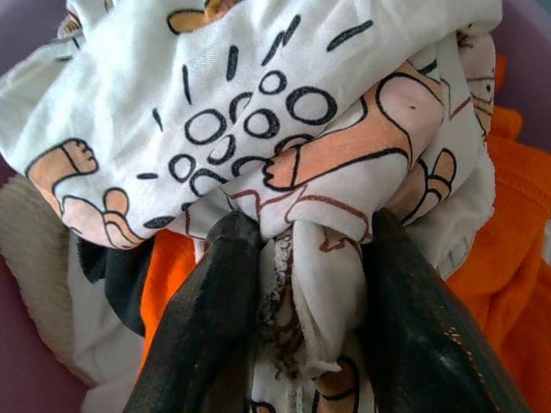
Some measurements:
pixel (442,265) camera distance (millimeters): 97
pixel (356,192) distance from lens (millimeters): 67
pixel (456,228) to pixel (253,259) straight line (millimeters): 62
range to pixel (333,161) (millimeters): 70
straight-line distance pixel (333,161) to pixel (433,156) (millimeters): 35
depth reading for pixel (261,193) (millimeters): 79
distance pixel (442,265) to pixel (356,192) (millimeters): 47
